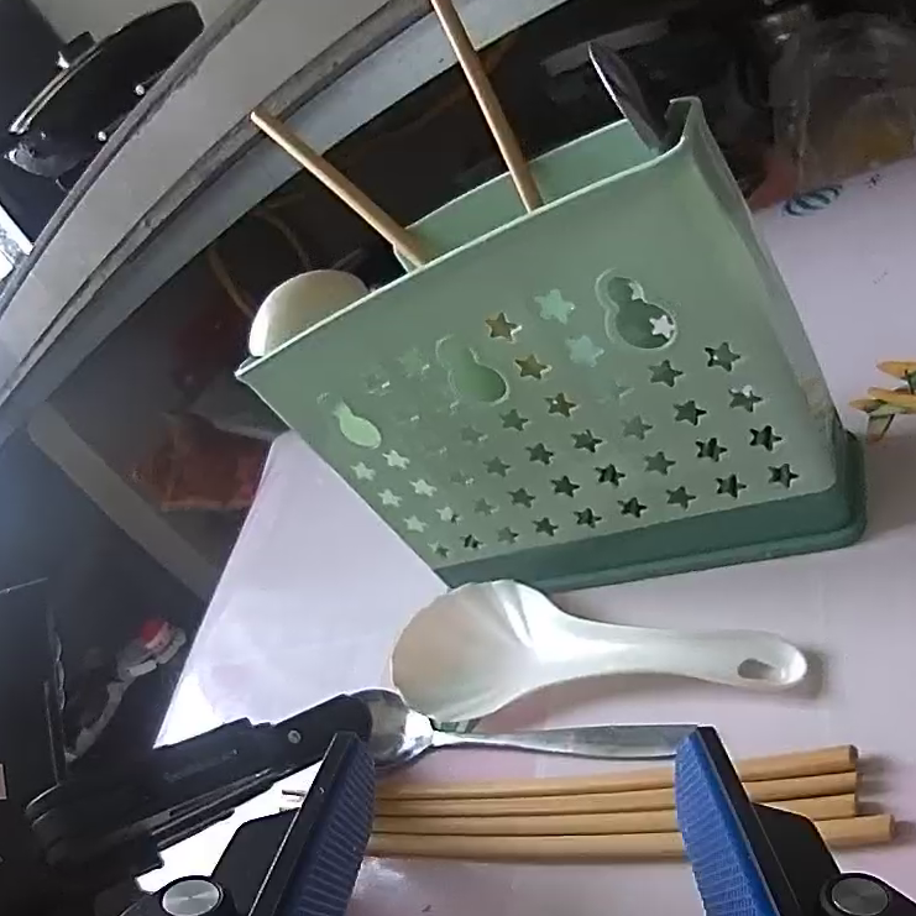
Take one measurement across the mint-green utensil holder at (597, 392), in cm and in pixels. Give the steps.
Physical size ≈ 14.8 cm
Edges: (450, 203), (631, 577)
Size in pixels = √((631 − 450)² + (577 − 203)²) = 415 px
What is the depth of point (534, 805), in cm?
21.6
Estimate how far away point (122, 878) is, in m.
0.19
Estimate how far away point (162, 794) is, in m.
0.20
